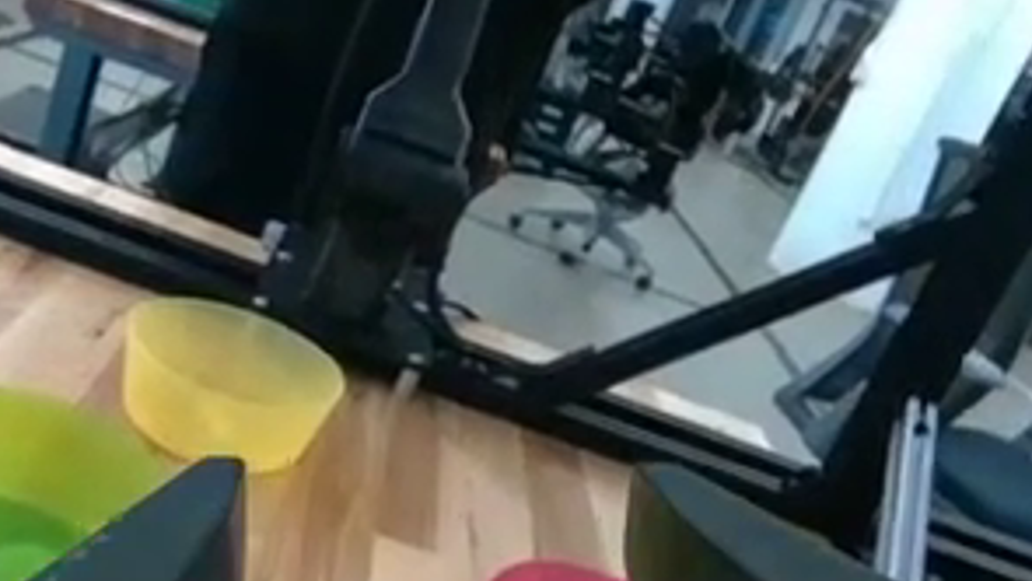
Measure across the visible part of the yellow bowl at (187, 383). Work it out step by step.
True span ≈ 10.6 cm
Opposite edges: (129, 366), (334, 407)
Span in pixels = √((334 − 129)² + (407 − 366)²) = 209 px
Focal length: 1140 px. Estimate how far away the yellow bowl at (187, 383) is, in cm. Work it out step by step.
Depth = focal length × true span ÷ span in pixels = 1140 × 10.6 ÷ 209 = 57.8 cm
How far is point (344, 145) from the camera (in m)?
0.722
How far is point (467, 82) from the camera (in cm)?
78.2
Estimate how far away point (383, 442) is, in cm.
66.6
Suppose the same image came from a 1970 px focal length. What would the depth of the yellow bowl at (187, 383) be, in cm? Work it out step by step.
Depth = focal length × true span ÷ span in pixels = 1970 × 10.6 ÷ 209 = 99.9 cm
